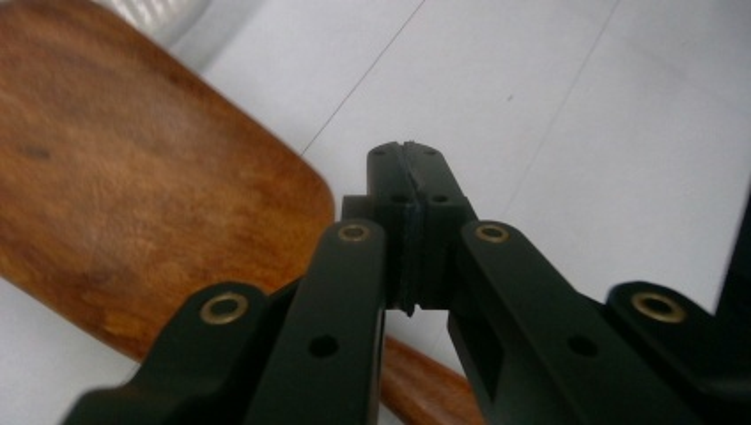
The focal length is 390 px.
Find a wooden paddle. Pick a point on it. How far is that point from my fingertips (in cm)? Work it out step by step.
Where the fingertips would meet: pixel (392, 196), depth ≈ 10.8 cm
Wooden paddle: pixel (163, 202), depth ≈ 11.4 cm
Forward = object depth − fingertip depth = 11.4 − 10.8 = 0.6 cm
Right of the fingertips ≈ -6.8 cm
Down from the fingertips ≈ 0.2 cm
Straight-line distance = √(forward² + right² + down²) = √(0.6² + (-6.8)² + 0.2²) = 6.8 cm
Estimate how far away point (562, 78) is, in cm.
20.6
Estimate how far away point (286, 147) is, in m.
0.136
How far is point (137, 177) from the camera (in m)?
0.113
